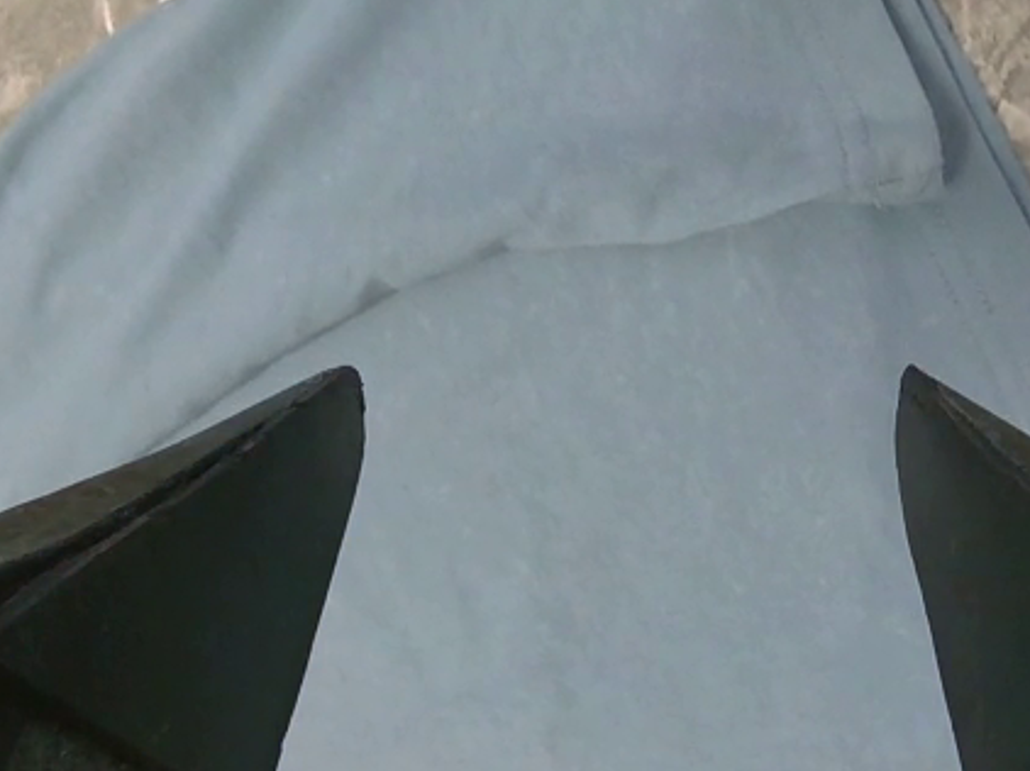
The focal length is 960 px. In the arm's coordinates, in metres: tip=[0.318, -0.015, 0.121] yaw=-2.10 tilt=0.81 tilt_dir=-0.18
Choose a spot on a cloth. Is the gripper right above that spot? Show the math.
Cloth: at (582, 130)
Where the gripper would land: (787, 297)
Error right in the image ~ -0.058 m
Error up in the image ~ 0.044 m
Image right, in the arm's axes = (cos(yaw), sin(yaw)) = (cos(-2.10), sin(-2.10)) = (-0.505, -0.863)
Image up, in the arm's axes = (-sin(yaw), cos(yaw)) = (0.863, -0.505)
Move = error right * image right + error up * image up = -0.058 * (-0.505, -0.863) + 0.044 * (0.863, -0.505) = (0.067, 0.028) m
New position = tip + move = (0.318, -0.015) + (0.067, 0.028) = (0.385, 0.013) m
Length of the move = sqrt(0.067**2 + 0.028**2) = 0.073 m
Lined up (within 0.02 m)? 0.073 >= 0.02, so no
